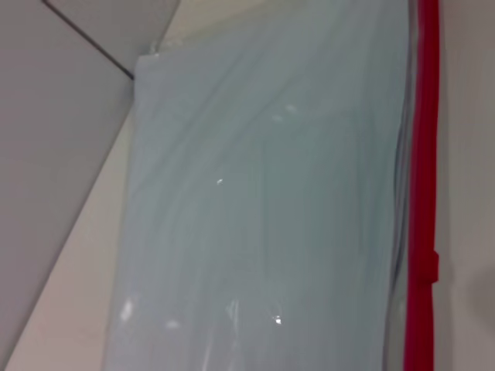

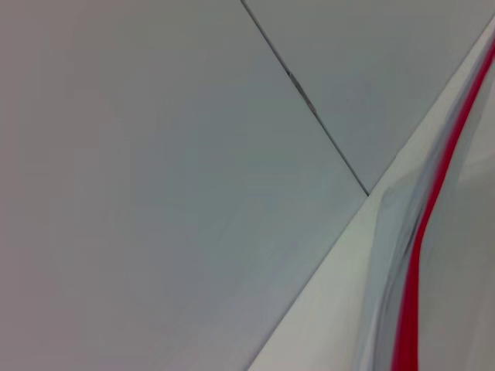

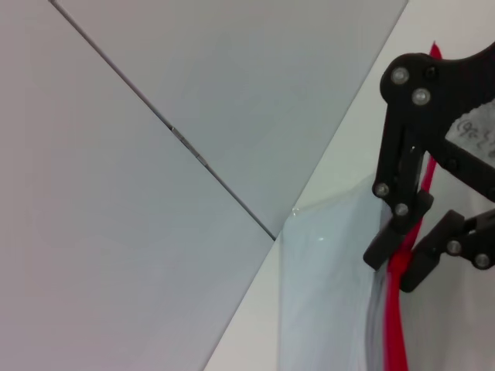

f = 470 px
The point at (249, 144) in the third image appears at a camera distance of 45.1cm.
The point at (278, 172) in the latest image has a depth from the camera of 48.6cm.
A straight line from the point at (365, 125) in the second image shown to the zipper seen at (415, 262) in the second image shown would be 15.1cm long.
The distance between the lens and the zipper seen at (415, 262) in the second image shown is 41.8cm.
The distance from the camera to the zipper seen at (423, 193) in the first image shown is 24.7cm.
